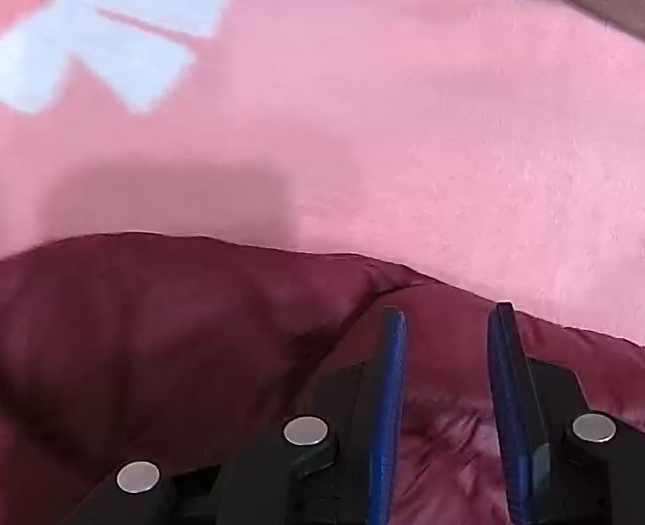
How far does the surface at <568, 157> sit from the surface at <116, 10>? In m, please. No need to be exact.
0.21 metres
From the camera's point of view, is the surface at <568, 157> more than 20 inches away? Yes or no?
no
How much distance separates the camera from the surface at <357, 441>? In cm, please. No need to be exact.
8 centimetres
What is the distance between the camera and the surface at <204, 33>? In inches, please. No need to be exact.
9 inches
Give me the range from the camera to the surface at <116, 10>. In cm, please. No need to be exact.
21 centimetres
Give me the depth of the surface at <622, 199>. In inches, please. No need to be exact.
9 inches
